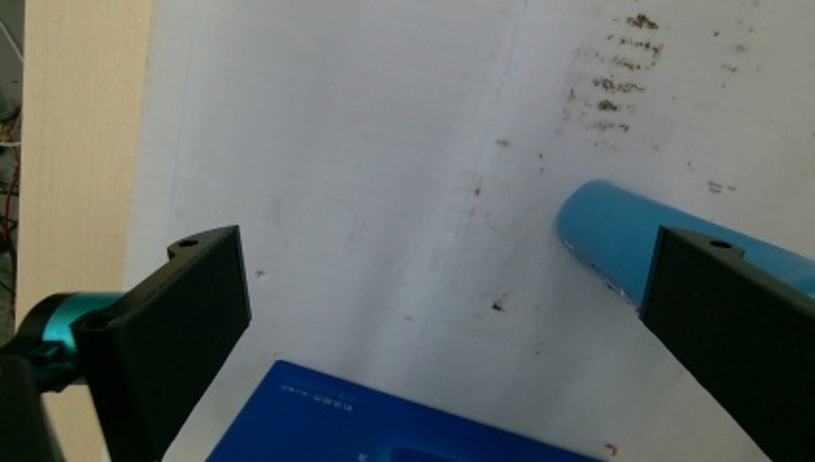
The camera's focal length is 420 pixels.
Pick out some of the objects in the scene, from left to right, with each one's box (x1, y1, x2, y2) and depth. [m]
dark blue box: [208, 362, 594, 462], 0.248 m
blue cylinder: [557, 181, 815, 306], 0.185 m

